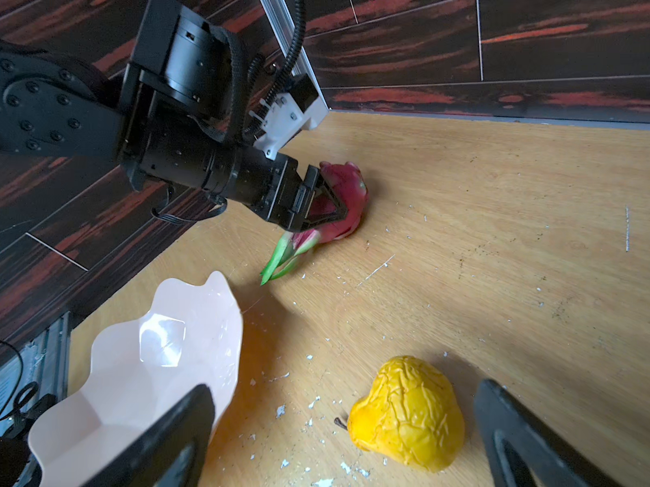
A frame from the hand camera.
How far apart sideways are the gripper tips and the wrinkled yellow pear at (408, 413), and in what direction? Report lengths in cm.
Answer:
Probably 4.0 centimeters right.
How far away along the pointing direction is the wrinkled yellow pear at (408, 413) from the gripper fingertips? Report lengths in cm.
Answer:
Around 4.7 centimeters forward.
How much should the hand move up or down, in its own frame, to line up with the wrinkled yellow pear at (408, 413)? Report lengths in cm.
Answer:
Move the gripper 8.0 centimeters down.
